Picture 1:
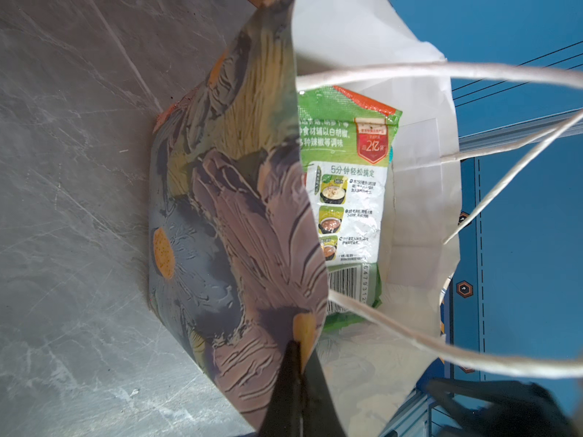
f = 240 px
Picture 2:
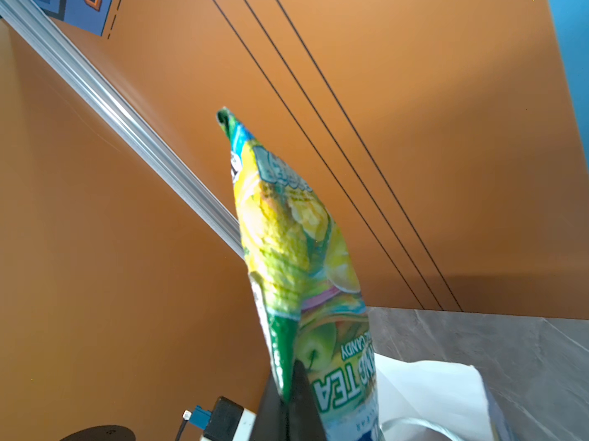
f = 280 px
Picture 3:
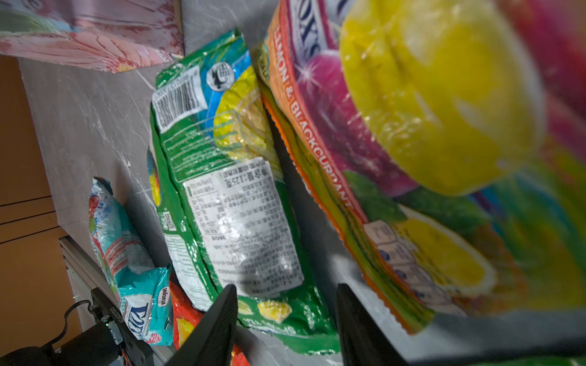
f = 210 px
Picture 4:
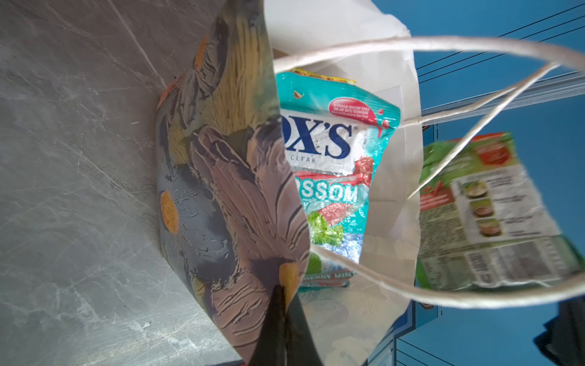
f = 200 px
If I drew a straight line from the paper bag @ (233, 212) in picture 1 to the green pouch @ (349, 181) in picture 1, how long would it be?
0.09 meters
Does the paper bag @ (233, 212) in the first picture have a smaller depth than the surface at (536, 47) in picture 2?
yes
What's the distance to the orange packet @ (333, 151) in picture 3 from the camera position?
0.07 meters
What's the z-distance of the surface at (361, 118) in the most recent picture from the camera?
0.14 meters
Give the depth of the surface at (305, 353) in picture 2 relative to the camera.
0.09 meters
